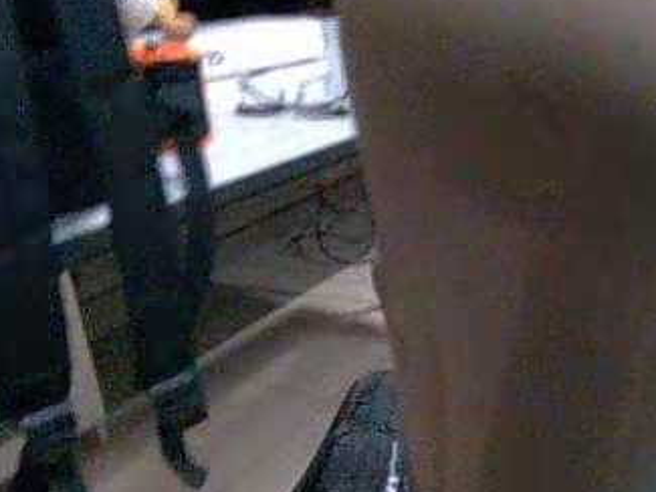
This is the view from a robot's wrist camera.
**Question:** depth of pixel (x=263, y=182)
I need it in m.
**Answer:** 0.650

**Question:** How distant is pixel (x=263, y=182) from pixel (x=112, y=11), in m?
**Answer:** 0.256

**Question:** What depth does the camera see pixel (x=614, y=172) at, in m?
**Answer:** 0.054

